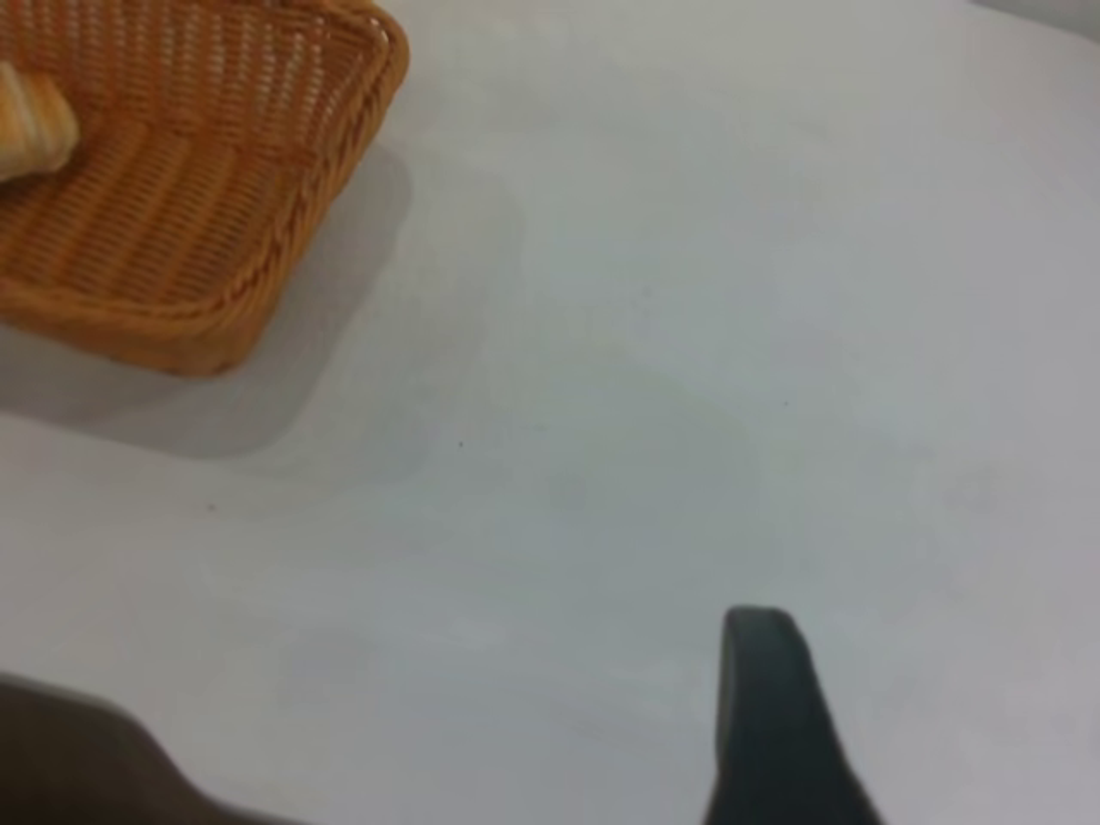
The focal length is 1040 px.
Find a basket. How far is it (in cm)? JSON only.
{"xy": [231, 116], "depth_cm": 52.7}
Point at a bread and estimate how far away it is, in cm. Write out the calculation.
Position in the image: (40, 129)
Edges: (39, 74), (39, 172)
Size in the image = 172 − 74 = 98 px
Actual size ≈ 4.8 cm
Distance = focal length × actual size / size in the image = 1040 × 4.8 / 98 = 50.9 cm
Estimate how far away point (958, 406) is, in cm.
52.2
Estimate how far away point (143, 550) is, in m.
0.43
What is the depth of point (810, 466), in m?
0.49
